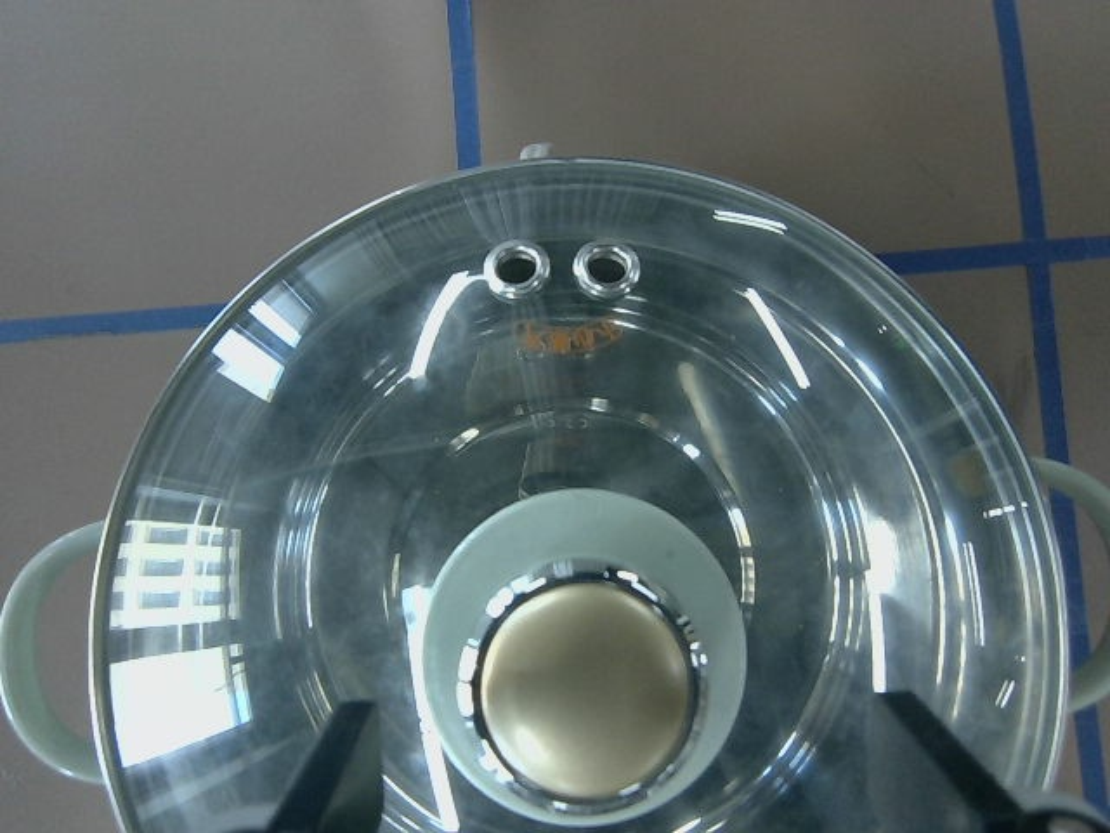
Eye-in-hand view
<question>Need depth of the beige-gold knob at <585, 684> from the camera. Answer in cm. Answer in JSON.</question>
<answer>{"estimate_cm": 14.0}</answer>
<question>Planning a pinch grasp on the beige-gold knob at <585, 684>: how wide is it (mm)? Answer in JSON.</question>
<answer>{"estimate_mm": 38}</answer>
